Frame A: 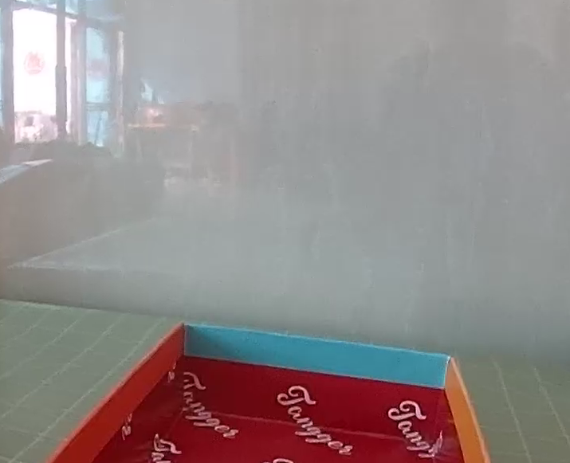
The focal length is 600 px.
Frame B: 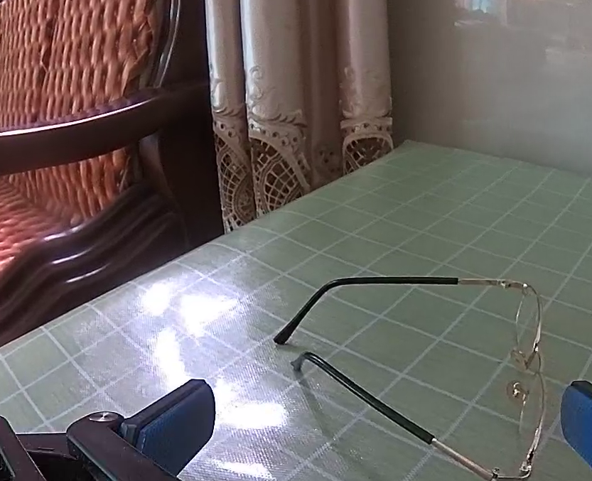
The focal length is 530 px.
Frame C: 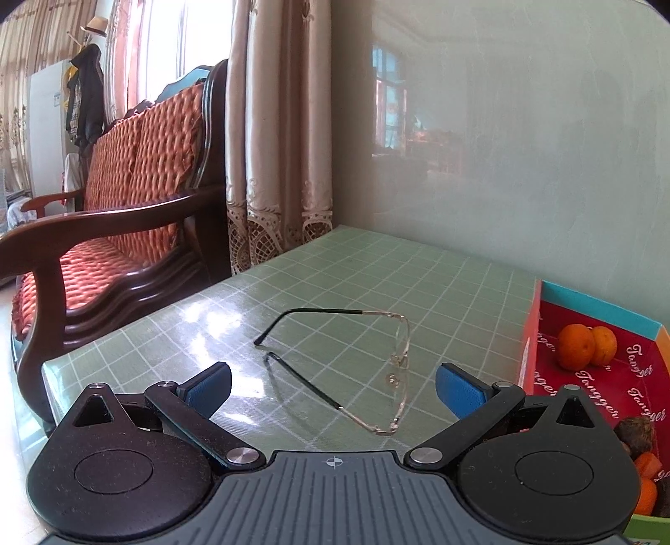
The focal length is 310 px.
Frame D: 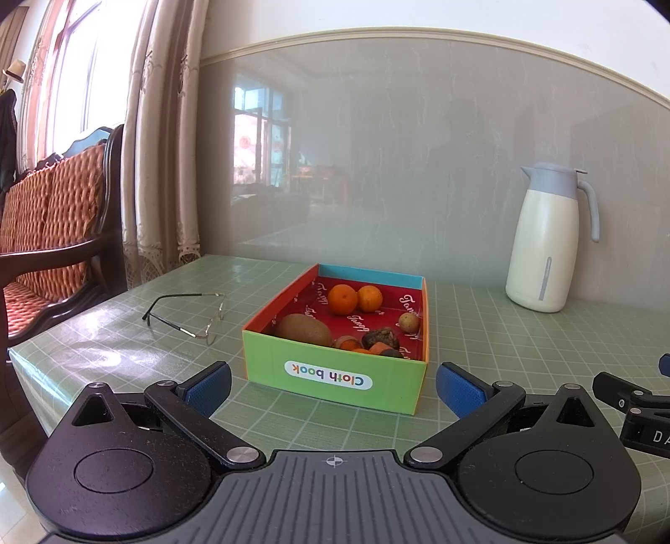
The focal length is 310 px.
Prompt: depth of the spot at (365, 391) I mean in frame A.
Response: ~35.0 cm

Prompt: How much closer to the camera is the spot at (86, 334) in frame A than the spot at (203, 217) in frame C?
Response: 14.6 cm

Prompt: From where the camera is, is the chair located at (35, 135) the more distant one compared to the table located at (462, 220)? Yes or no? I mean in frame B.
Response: Yes

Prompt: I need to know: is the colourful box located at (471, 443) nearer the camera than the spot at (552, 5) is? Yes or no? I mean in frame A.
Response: Yes

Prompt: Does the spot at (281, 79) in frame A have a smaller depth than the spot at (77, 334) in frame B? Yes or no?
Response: No

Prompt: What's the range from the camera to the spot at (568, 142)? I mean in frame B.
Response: ~50.3 cm

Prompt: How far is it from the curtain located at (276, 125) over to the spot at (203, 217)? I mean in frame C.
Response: ~26.2 cm

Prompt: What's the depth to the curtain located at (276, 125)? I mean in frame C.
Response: ~51.3 cm

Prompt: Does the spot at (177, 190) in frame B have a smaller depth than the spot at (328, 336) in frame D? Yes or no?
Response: No

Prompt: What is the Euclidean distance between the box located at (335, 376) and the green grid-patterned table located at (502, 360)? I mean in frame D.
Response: ~22.6 cm

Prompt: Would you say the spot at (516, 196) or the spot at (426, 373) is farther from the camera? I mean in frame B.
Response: The spot at (516, 196)

